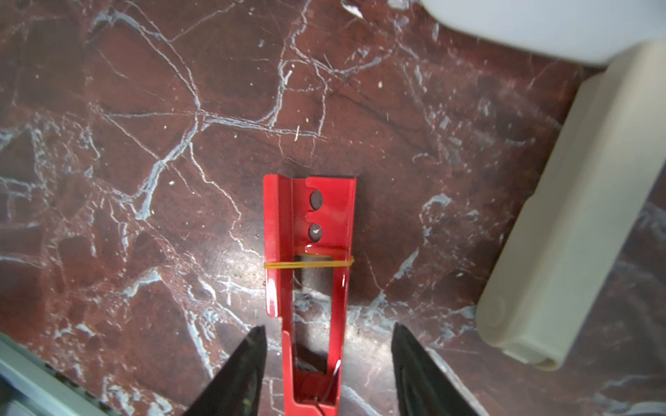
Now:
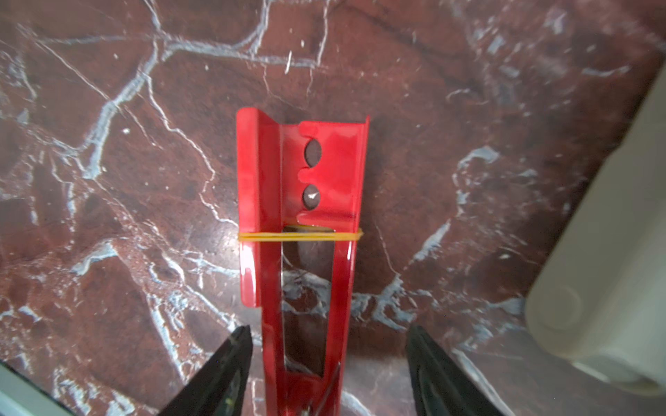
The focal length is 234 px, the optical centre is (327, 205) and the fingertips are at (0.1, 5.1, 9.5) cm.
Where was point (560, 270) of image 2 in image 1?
[495, 284]
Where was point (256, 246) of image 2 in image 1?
[277, 272]
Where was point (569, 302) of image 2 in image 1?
[498, 305]
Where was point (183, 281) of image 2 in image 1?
[214, 299]
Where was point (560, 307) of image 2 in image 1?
[494, 310]
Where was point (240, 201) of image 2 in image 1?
[266, 239]
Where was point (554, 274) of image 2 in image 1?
[493, 287]
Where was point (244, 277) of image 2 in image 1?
[268, 296]
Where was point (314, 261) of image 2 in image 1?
[318, 281]
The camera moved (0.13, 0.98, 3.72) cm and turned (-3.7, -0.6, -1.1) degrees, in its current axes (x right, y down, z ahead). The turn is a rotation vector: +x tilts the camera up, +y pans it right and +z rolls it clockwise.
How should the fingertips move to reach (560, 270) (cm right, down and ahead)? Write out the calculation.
Same point in image 1: (495, 284)
Lens distortion: small
Without the rotation = (495, 284) rotated by (3.7, 0.6, 1.1) degrees = (494, 271)
Disparity in x = 494 − 560 = -66 px
Pixels from centre = 494 − 327 = 167 px
Depth = (focal length × move right − pixels from centre × move ahead) / disparity = (234 × 0.13 − 167 × 3.72) / (-66) = (30.42 − 621.24) / (-66) = -590.82 / (-66) = 9.0 cm
Right of the camera ≈ 8.9 cm
Down from the camera ≈ 2.3 cm
Offset = (right, down, depth) − fingertips = (8.9, 2.3, 9.0) − (0.1, 5.1, 9.5) = (8.8, -2.8, -0.5) cm
Between the fingers? no
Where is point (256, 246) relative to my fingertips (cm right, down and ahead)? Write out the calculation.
Same point in image 1: (277, 272)
Lens distortion: small
Without the rotation = (277, 272) rotated by (3.7, 0.6, 1.1) degrees = (279, 255)
Disparity in x = 279 − 256 = 23 px
Pixels from centre = 279 − 327 = -48 px
Depth = (focal length × move right − pixels from centre × move ahead) / disparity = (234 × 0.13 − (-48) × 3.72) / 23 = (30.42 − (-178.56)) / 23 = 208.98 / 23 = 9.1 cm
Right of the camera = (x − centre x) × depth / focal length = (256 − 327) × 9.1 / 234 = -2.8 cm
Down from the camera = (y − centre y) × depth / focal length = (246 − 205) × 9.1 / 234 = 1.6 cm
Offset = (right, down, depth) − fingertips = (-2.8, 1.6, 9.1) − (0.1, 5.1, 9.5) = (-2.9, -3.5, -0.4) cm
Between the fingers? no
